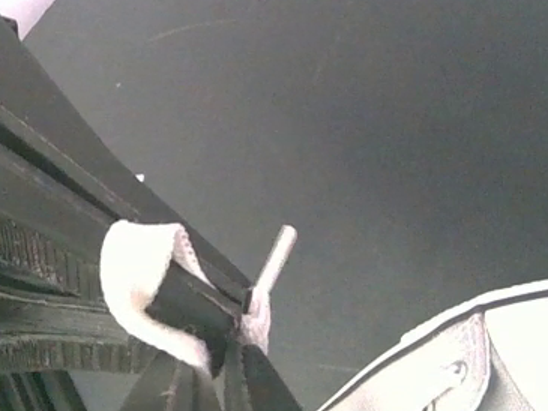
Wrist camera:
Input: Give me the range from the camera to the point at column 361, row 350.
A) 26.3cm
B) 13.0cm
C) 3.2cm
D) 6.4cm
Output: A)
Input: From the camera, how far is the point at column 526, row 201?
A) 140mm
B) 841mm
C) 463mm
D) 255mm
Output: D)
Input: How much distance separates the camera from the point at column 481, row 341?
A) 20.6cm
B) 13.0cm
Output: A)
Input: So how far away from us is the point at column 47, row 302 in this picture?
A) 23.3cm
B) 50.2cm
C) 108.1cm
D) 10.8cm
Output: D)
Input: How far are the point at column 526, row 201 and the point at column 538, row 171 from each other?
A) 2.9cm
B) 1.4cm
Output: B)
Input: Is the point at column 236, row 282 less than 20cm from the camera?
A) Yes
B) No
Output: A)
